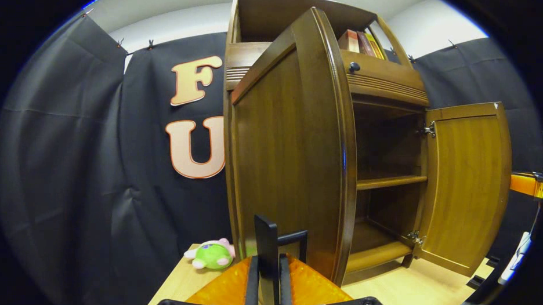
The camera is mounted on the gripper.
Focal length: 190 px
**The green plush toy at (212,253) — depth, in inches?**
20.7

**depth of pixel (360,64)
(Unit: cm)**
38.3

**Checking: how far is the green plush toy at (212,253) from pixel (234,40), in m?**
0.764

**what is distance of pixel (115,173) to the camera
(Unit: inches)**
24.0

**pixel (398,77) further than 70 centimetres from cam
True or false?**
False

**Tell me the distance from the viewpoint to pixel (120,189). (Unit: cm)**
61.4

